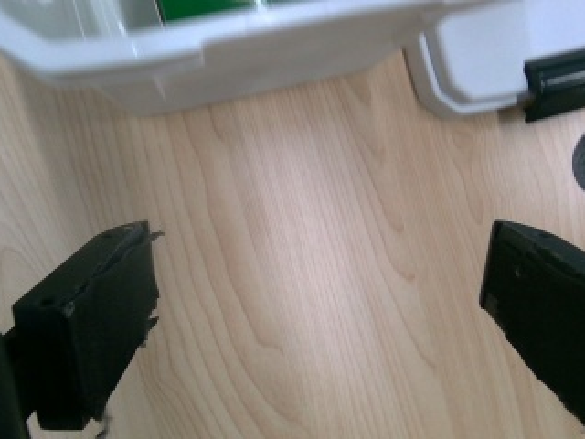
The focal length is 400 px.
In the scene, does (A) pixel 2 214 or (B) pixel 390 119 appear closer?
(A) pixel 2 214

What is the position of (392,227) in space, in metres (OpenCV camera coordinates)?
(0.063, 0.005, 0.254)

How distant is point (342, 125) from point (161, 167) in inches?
4.31

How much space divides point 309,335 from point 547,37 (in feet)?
0.758

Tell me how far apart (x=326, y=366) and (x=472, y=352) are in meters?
0.104

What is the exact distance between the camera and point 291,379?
0.813ft

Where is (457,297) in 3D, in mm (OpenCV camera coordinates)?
(111, 52, 268)

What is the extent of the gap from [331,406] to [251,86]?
200mm

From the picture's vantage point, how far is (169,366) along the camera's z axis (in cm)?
23.1

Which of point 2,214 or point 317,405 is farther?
point 317,405

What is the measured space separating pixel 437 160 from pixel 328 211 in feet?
0.263

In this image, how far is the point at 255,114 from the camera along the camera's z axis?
23.0cm

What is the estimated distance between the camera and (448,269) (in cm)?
26.5

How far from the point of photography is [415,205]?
0.841 ft

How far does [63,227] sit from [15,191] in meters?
0.030

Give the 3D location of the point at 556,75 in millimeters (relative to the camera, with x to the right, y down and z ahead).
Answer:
(153, -83, 231)

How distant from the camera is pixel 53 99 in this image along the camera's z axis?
0.208 m

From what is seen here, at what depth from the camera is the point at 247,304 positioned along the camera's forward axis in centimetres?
23.8

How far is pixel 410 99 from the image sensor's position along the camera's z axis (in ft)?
0.820

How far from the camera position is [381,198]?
0.823 feet

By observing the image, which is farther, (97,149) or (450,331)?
(450,331)
